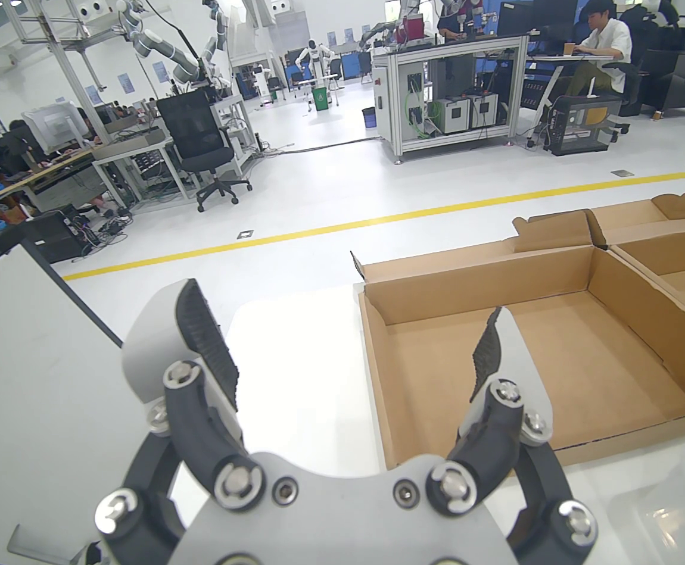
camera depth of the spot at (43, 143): 9 feet
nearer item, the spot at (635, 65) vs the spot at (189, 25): the spot at (635, 65)
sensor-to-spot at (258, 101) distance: 21 feet
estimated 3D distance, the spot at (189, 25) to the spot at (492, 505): 21 feet
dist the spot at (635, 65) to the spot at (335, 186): 10 feet
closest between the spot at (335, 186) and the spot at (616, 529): the spot at (616, 529)
